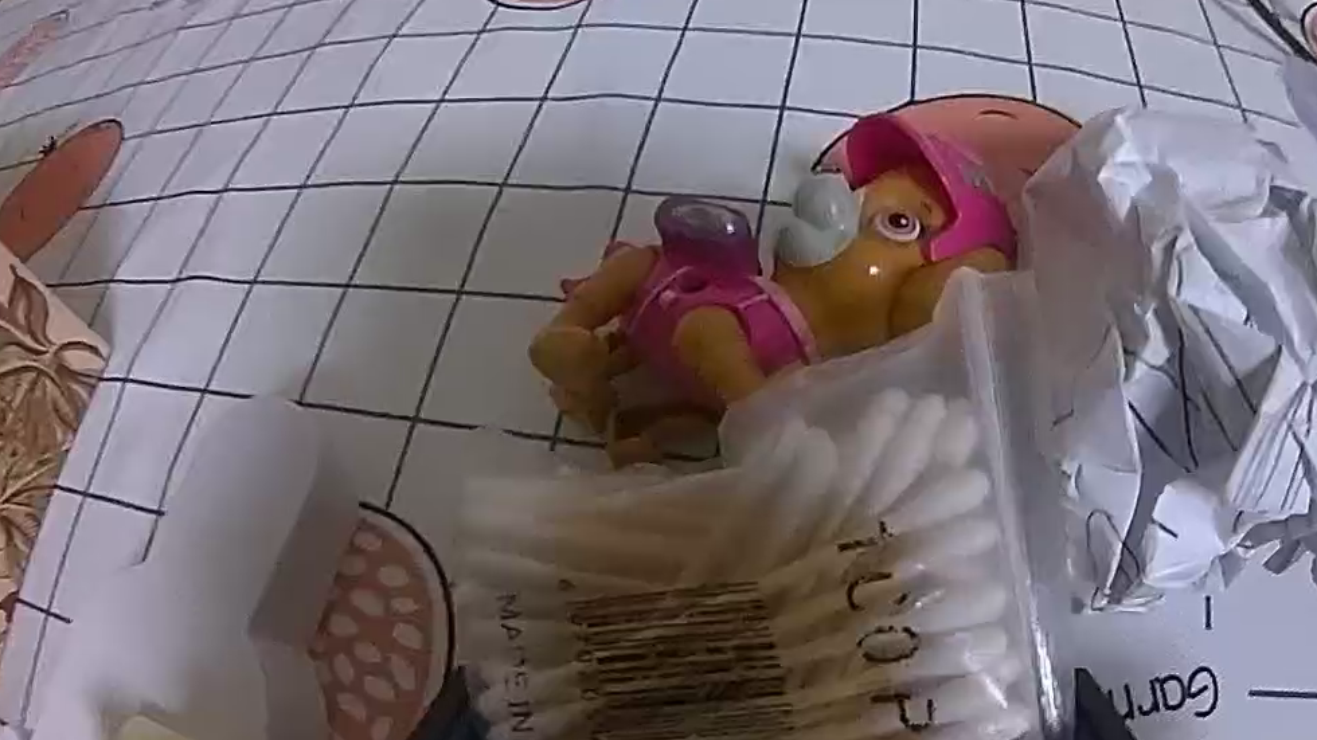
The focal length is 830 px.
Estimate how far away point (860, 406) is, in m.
0.097
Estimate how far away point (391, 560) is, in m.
0.134
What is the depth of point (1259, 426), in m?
0.077
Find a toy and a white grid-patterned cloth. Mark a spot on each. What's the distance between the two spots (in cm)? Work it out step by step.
Toy: at (871, 242), depth ≈ 11.8 cm
White grid-patterned cloth: at (363, 175), depth ≈ 17.4 cm
Difference in the image plane ≈ 11.7 cm
Depth difference = 17.4 - 11.8 = 5.6 cm
Distance = sqrt(difference in the image plane^2 + depth difference^2) = sqrt(11.7^2 + 5.6^2) = 13.0 cm
